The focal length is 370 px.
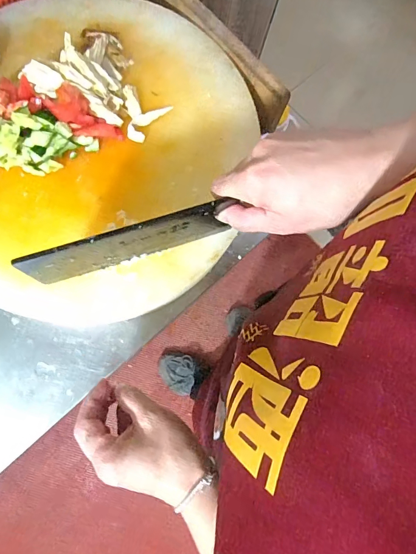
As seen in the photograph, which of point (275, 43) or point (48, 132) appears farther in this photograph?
point (275, 43)

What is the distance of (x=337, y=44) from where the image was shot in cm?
170.4

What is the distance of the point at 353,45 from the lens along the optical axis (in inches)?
66.94

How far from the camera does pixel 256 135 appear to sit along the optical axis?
0.431 meters

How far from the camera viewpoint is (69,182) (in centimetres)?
40.3

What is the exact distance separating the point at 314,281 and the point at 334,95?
1862 millimetres

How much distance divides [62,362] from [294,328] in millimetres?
314

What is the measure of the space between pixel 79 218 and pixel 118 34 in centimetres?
23.7

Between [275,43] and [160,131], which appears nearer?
[160,131]

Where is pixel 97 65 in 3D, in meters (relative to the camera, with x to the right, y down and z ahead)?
(-0.124, -0.237, 0.399)

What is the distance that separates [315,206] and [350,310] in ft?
0.327

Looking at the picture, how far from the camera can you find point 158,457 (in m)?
0.297

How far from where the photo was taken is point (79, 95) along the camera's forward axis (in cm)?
37.8

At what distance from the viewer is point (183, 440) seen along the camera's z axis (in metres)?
0.310

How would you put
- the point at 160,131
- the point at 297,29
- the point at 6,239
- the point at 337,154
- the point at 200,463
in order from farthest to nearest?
the point at 297,29 > the point at 160,131 > the point at 6,239 > the point at 200,463 > the point at 337,154

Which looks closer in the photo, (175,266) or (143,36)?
(175,266)

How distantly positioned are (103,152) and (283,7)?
162.8cm

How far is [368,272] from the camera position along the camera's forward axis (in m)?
0.189

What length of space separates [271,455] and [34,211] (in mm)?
342

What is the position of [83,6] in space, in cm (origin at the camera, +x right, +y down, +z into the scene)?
(-15.6, -33.9, 44.2)

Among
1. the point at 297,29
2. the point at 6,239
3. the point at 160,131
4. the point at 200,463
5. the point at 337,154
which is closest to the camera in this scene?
the point at 337,154

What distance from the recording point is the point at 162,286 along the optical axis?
1.321 ft

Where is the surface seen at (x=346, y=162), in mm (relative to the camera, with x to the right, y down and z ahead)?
(90, -76, 254)
